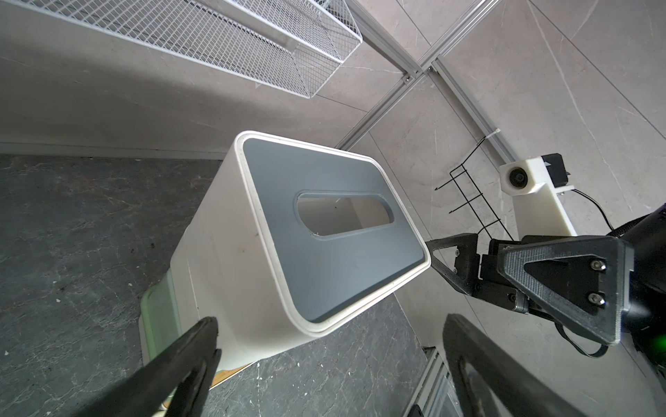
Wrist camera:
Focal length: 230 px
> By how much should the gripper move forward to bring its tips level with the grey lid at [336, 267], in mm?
That'd be 46 millimeters.
